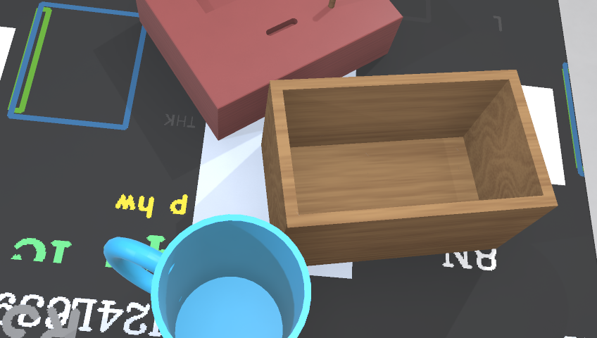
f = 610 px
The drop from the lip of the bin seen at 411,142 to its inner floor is 7.5 centimeters.
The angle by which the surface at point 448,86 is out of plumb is 0 deg.
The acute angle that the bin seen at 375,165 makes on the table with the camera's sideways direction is 7 deg.
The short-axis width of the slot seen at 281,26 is 0.5 centimeters.
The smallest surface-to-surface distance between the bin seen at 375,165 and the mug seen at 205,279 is 1.2 centimeters.
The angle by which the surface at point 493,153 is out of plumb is 0 deg.
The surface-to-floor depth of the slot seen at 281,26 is 0.6 centimeters.
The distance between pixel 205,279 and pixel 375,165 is 13.5 centimeters.
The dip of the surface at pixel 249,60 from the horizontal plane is 0 deg.
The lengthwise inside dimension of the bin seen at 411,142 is 13.4 centimeters.
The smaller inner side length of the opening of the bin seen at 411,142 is 7.3 centimeters.
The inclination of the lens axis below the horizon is 65 deg.
